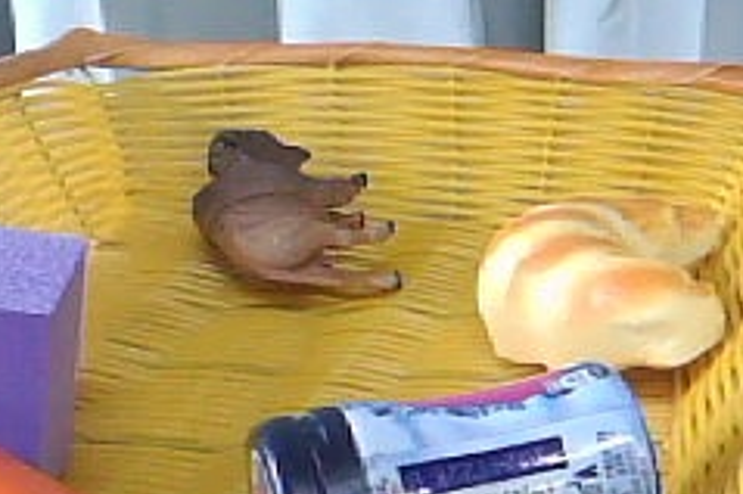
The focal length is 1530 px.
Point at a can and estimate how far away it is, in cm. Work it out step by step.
Location: (530, 470)
Opposite edges: (253, 467), (657, 467)
Size in the image = 657 - 253 = 404 px
Physical size ~ 8.3 cm
Distance = focal length * physical size / size in the image = 1530 * 8.3 / 404 = 31.4 cm
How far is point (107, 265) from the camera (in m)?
0.529
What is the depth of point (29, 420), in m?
0.349
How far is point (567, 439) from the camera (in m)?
0.316
